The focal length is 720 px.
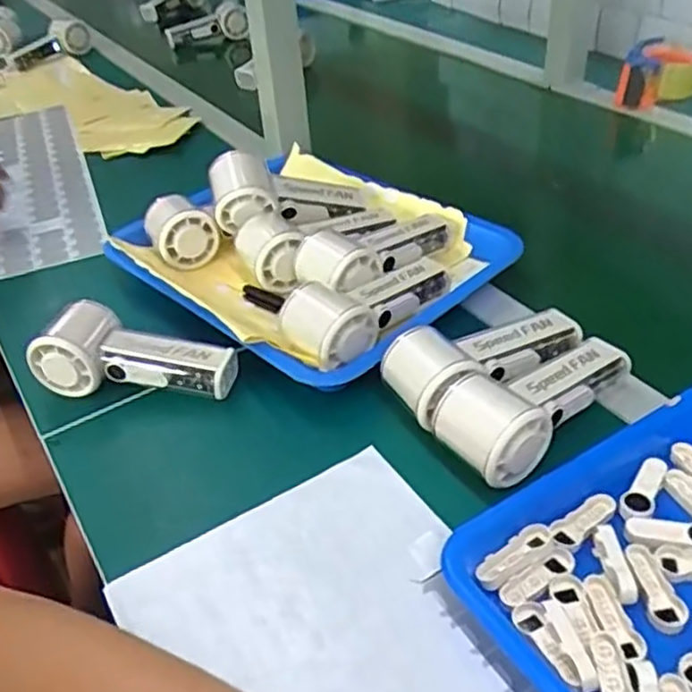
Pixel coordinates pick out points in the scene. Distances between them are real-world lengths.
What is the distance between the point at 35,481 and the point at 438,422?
0.568 meters

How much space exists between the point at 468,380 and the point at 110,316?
0.286 m

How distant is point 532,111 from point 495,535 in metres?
0.884

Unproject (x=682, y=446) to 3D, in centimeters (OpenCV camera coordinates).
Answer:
(22.2, 6.6, 47.2)

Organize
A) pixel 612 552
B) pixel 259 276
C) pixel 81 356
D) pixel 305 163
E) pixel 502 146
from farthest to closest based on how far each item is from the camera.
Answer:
pixel 502 146, pixel 305 163, pixel 259 276, pixel 81 356, pixel 612 552

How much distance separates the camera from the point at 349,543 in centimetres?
44.2

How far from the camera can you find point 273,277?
61.7 cm

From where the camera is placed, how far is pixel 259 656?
1.284ft

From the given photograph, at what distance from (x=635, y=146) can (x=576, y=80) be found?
135mm

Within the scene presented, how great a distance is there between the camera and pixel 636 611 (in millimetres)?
386

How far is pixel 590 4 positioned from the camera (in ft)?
3.471

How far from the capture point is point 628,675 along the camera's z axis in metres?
0.356

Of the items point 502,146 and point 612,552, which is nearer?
point 612,552

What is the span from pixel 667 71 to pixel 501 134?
0.348 metres

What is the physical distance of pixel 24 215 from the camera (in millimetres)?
776

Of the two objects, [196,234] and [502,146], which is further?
[502,146]

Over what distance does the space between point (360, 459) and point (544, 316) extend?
7.30 inches

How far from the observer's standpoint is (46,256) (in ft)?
2.473

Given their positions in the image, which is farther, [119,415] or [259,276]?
[259,276]

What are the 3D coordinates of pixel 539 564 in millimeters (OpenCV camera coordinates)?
(112, 126, 414)

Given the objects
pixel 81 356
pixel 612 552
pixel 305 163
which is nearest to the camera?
pixel 612 552

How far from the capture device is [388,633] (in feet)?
1.287

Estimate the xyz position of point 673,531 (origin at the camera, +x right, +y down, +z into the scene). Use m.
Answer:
(0.192, 0.109, 0.419)
